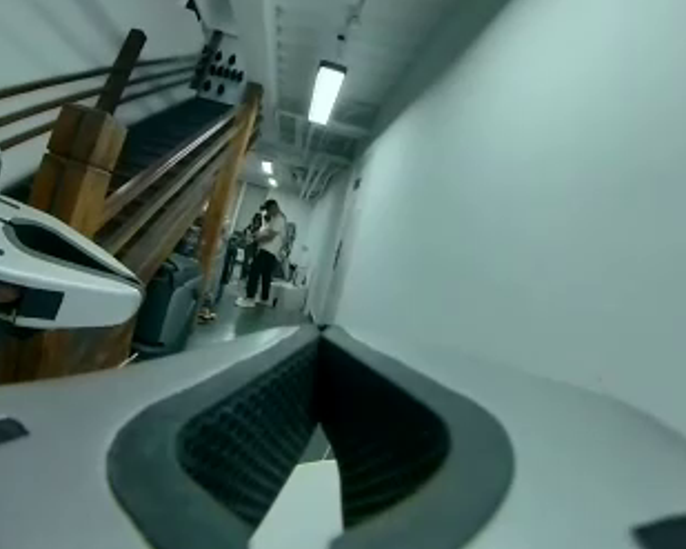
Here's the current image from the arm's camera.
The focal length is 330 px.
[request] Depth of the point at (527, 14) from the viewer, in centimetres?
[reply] 82.4 cm
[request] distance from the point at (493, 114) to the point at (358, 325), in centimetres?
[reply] 160.7 cm
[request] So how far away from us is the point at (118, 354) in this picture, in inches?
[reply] 65.4 in
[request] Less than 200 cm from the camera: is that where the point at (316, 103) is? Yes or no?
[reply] no
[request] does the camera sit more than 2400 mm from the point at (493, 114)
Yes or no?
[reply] no
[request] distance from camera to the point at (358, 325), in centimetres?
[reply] 230.4 cm
